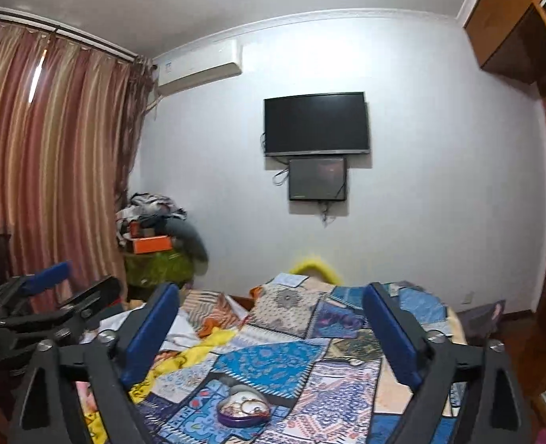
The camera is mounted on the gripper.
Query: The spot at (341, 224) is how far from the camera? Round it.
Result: 5 feet or so.
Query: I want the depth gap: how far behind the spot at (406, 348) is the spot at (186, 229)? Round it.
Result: I'd say 6 feet.
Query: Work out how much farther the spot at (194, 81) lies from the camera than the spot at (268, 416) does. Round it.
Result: Around 5 feet, I think.
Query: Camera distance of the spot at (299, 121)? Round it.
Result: It's about 5 feet away.
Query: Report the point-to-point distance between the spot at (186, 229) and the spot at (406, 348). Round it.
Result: Roughly 6 feet.
